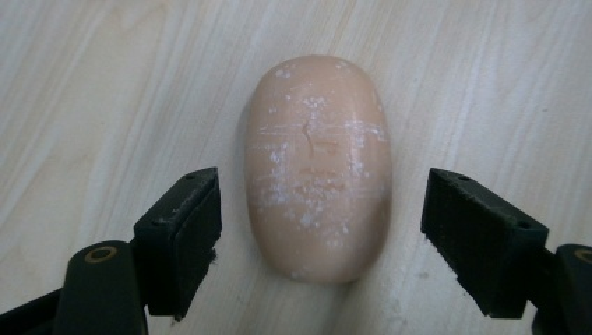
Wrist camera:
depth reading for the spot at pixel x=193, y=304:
5.3 in
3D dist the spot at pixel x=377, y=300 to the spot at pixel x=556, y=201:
3.6 in
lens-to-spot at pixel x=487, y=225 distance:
2.8 in
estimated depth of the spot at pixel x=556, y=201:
5.3 in
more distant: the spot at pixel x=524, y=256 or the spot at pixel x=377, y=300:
the spot at pixel x=377, y=300
